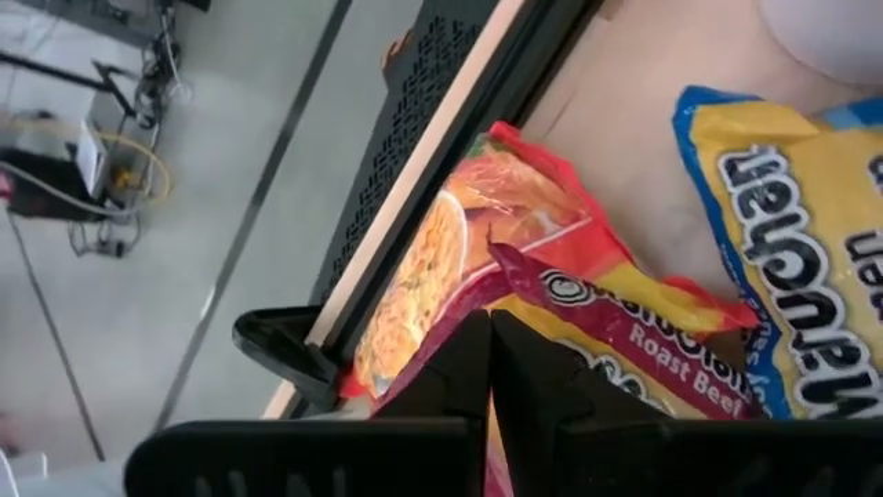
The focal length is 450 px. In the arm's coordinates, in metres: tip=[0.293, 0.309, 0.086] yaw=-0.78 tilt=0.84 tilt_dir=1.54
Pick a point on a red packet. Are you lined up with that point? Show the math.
Red packet: pixel (552, 289)
Spot straight below the gripper: (585, 337)
Error right in the image: about 0.001 m
Error up in the image: about 0.014 m
Image right, in the arm's axes = (cos(yaw), sin(yaw)) = (cos(-0.78), sin(-0.78)) = (0.711, -0.703)
Image up, in the arm's axes = (-sin(yaw), cos(yaw)) = (0.703, 0.711)
Move = error right * image right + error up * image up = 0.001 * (0.711, -0.703) + 0.014 * (0.703, 0.711) = (0.011, 0.009) m
Target = tip + move = (0.293, 0.309) + (0.011, 0.009) = (0.304, 0.318) m
Length of the move = sqrt(0.011^2 + 0.009^2) = 0.014 m
Lined up (within 0.02 m)? 0.014 < 0.02, so yes
